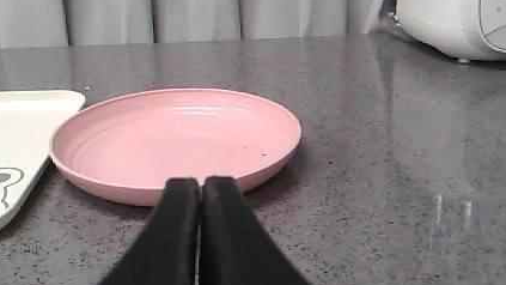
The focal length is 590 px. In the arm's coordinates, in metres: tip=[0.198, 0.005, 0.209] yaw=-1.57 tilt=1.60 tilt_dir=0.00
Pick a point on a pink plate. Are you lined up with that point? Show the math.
Pink plate: at (126, 144)
Where the gripper would land, going straight down: below the image
Offset right in the image: about -0.068 m
Offset up in the image: about 0.349 m
Image right, in the arm's axes = (cos(yaw), sin(yaw)) = (cos(-1.57), sin(-1.57)) = (0.001, -1.000)
Image up, in the arm's axes = (-sin(yaw), cos(yaw)) = (1.000, 0.001)
Move = offset right * image right + offset up * image up = -0.068 * (0.001, -1.000) + 0.349 * (1.000, 0.001) = (0.349, 0.068) m
Goal = tip + move = (0.198, 0.005) + (0.349, 0.068) = (0.547, 0.073) m
Length of the move = sqrt(0.349^2 + 0.068^2) = 0.356 m
Lined up (within 0.02 m)? 0.356 >= 0.02, so no
